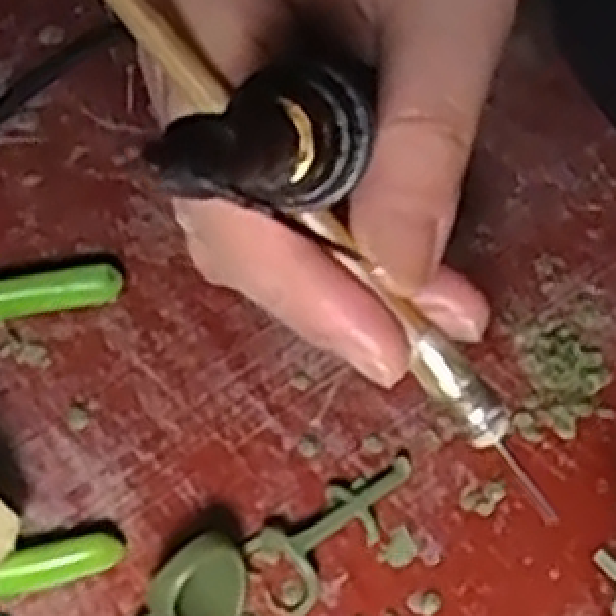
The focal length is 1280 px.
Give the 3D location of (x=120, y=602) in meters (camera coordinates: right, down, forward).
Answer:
(-0.042, 0.066, 0.286)

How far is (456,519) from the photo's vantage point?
295mm

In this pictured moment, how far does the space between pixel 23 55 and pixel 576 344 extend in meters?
0.18

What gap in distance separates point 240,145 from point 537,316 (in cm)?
16.6

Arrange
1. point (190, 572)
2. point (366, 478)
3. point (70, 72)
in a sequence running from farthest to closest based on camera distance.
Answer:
point (70, 72) → point (366, 478) → point (190, 572)

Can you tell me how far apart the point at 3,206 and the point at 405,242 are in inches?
6.21

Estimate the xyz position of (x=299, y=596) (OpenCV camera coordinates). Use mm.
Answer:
(-2, 64, 285)

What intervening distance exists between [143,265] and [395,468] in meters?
0.09

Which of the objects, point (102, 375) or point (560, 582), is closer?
point (560, 582)

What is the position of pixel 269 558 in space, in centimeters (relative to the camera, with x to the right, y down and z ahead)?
(-0.9, 5.7, 29.0)

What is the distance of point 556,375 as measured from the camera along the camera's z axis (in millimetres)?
312

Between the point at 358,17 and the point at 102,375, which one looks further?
the point at 102,375

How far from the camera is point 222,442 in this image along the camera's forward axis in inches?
12.10

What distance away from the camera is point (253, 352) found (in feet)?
1.05

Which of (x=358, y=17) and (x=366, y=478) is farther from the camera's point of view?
(x=366, y=478)

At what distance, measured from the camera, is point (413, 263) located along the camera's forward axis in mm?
228

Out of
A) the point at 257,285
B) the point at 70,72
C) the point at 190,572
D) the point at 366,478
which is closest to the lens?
the point at 257,285

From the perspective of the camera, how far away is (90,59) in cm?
37.6

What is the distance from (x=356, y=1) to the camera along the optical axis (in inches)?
9.74

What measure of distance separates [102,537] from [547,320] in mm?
122

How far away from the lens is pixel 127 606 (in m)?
0.28

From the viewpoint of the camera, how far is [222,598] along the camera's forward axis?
10.84 inches

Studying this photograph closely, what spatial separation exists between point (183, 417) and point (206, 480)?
18mm
